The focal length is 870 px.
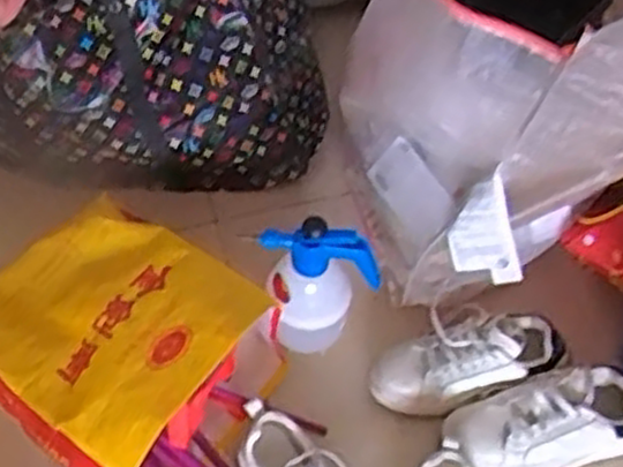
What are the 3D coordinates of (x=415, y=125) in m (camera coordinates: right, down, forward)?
(0.149, -0.157, 1.241)

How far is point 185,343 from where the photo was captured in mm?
1112

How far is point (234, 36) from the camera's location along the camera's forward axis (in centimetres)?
138.4

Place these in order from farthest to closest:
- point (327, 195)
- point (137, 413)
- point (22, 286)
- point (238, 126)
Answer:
point (327, 195) → point (238, 126) → point (22, 286) → point (137, 413)

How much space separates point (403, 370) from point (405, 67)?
42.9cm

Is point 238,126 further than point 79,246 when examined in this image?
Yes

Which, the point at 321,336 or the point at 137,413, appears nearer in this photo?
the point at 137,413

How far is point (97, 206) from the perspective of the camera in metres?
1.272

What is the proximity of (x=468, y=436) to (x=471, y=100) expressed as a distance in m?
0.458

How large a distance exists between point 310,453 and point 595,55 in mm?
612

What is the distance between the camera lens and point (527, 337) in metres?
1.273

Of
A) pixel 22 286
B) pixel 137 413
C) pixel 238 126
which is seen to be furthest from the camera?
pixel 238 126

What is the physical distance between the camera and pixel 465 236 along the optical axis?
47.83 inches

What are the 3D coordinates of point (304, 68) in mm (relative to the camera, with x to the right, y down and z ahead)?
(-13, -292, 1509)

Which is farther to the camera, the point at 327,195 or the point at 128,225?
the point at 327,195

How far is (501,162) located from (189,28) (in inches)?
20.99

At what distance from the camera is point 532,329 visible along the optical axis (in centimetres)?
127.8

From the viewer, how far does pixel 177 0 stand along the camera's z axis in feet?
4.173

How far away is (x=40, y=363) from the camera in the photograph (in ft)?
3.658

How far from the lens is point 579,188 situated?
3.861 feet

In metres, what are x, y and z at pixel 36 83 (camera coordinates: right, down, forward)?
(-0.410, -0.223, 1.258)

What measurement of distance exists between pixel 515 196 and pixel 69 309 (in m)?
0.630

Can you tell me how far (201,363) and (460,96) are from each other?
1.589 ft
